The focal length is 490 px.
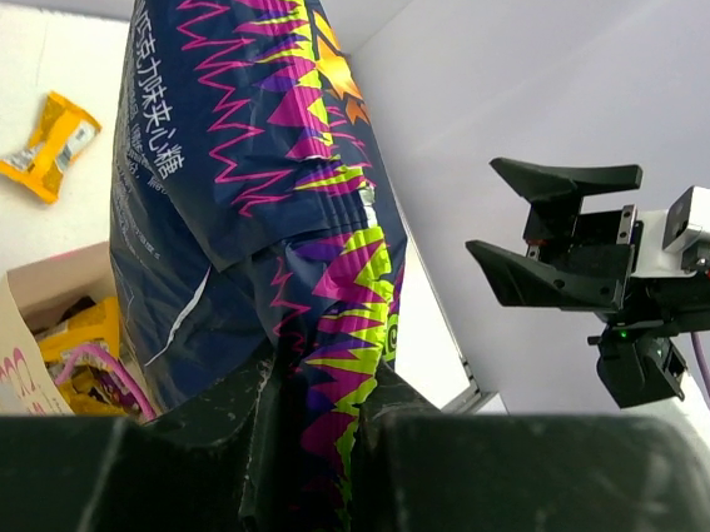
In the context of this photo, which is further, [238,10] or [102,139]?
[102,139]

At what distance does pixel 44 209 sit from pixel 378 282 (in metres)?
0.546

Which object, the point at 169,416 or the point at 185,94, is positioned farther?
the point at 185,94

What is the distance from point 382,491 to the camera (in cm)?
3.1

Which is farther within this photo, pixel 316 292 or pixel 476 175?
pixel 476 175

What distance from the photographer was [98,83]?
611mm

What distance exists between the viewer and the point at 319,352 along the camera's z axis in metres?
0.095

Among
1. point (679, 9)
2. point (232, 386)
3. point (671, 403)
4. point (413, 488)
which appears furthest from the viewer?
point (679, 9)

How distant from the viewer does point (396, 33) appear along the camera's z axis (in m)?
0.951

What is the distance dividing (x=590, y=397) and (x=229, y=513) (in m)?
0.940

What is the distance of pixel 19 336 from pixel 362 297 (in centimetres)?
26.3

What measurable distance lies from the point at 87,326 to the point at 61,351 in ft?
0.092

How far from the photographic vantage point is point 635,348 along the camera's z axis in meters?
0.467

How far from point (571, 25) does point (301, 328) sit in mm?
838

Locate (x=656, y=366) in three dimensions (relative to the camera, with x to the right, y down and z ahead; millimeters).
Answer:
(286, 95, 466)

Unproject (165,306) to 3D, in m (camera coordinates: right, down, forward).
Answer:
(-0.057, 0.012, 0.147)

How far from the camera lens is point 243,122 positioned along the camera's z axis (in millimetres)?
106

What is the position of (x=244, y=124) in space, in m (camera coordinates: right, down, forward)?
(-0.024, -0.030, 0.106)

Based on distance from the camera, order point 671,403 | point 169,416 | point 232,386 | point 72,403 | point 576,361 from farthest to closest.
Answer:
point 576,361 → point 671,403 → point 72,403 → point 232,386 → point 169,416

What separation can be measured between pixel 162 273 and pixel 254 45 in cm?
7.0

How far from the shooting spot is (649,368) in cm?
47.1

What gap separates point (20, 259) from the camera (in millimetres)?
490

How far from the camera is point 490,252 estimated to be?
1.348 feet
